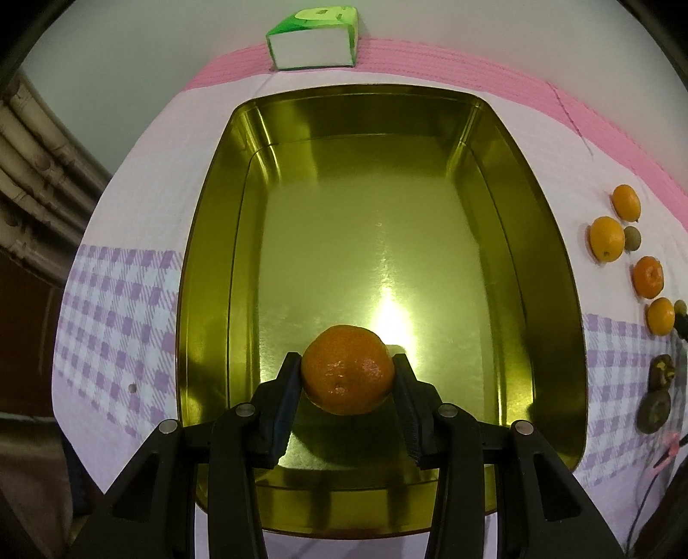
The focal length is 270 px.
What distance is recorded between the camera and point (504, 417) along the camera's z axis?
117 millimetres

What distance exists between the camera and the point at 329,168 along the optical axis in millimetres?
168

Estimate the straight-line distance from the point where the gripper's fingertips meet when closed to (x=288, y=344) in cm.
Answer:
3.1

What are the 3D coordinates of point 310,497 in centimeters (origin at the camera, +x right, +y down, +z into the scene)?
(-1.8, 10.9, 10.8)

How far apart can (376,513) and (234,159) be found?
22.3 centimetres

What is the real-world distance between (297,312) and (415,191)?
10.7 cm

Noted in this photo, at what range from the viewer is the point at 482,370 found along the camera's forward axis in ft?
0.41

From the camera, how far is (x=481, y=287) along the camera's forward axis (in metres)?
0.14

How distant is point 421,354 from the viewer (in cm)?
13.1

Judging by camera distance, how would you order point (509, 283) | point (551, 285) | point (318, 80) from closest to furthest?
point (551, 285)
point (509, 283)
point (318, 80)

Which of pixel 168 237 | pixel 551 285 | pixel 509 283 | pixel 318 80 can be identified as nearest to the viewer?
pixel 551 285

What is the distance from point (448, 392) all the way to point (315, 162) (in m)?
0.17

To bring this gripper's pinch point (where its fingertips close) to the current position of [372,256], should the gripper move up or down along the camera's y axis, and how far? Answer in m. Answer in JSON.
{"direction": "up", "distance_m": 0.055}

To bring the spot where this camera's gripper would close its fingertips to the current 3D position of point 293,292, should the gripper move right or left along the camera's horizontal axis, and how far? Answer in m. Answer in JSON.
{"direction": "left", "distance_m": 0.028}

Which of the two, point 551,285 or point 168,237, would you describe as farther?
point 168,237

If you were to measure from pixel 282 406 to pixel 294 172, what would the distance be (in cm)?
15.0

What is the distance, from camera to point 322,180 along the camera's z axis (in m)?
0.17

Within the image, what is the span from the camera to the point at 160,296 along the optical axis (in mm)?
147

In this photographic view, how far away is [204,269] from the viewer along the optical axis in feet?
0.38

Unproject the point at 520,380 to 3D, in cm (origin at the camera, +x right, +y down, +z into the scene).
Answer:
(10.2, 5.1, 12.2)

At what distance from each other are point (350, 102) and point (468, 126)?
0.292 ft

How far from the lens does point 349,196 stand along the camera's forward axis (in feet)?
0.53

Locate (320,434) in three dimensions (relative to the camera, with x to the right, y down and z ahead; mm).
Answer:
(-12, 73, 121)

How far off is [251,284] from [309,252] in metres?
0.04

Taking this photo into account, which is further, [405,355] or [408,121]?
[408,121]

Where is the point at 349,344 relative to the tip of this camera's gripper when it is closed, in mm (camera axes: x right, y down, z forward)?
(2, -14, -27)

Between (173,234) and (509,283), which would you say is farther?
(173,234)
